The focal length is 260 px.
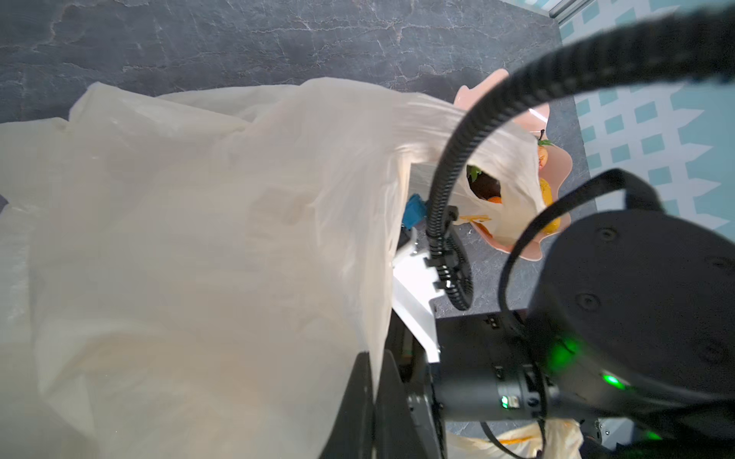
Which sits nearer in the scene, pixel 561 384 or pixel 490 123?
pixel 490 123

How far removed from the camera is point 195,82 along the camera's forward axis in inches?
10.36

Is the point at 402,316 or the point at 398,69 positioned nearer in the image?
the point at 402,316

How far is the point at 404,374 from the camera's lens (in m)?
0.155

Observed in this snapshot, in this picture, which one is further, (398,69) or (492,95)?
(398,69)

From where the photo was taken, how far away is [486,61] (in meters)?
0.463

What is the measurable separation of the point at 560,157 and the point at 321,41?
15.81 inches

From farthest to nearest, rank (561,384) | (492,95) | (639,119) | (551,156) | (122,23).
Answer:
(639,119)
(551,156)
(122,23)
(561,384)
(492,95)

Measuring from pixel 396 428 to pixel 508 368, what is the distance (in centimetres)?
11.8

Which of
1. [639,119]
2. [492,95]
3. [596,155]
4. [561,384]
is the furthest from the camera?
[596,155]

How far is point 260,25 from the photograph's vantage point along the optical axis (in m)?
0.298

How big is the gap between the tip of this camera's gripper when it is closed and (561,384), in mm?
101

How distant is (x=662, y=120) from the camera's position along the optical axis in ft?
1.621

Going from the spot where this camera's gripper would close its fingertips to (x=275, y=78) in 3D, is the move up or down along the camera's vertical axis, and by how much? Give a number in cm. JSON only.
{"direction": "up", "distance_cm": 20.9}

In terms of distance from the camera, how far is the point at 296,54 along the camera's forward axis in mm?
313

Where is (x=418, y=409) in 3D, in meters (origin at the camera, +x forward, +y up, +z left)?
(0.138, -0.094, -0.026)

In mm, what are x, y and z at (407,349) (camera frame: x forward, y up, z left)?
(164, -75, -24)

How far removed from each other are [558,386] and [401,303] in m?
0.085

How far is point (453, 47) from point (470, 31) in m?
0.059

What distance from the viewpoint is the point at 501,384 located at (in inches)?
5.78

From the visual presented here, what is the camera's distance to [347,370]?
0.723 ft

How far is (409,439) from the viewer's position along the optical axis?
60mm

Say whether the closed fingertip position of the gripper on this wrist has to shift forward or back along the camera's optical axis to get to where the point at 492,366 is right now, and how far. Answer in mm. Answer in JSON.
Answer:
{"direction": "forward", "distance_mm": 56}

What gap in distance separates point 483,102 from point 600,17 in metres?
0.788

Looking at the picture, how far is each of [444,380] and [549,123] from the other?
56.9cm

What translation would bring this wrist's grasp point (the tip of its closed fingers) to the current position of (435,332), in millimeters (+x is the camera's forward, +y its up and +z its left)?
(71, -16, -42)

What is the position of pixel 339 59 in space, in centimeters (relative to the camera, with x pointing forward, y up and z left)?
(33.7, 20.3, 4.0)
